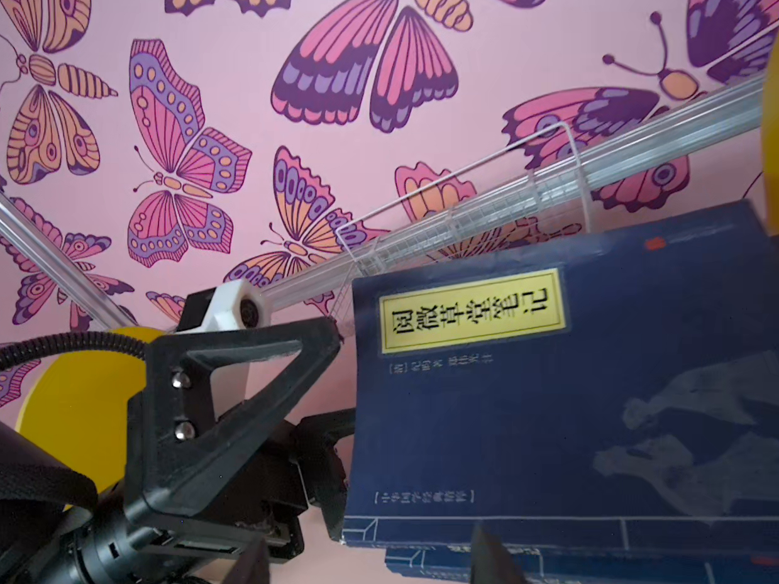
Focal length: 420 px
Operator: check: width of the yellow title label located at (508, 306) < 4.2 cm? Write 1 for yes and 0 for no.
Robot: 1
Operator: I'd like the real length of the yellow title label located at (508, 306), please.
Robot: 8.5 cm
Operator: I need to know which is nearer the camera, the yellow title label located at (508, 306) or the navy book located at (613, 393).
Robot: The navy book
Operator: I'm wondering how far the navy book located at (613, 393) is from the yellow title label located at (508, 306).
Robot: 5.5 cm
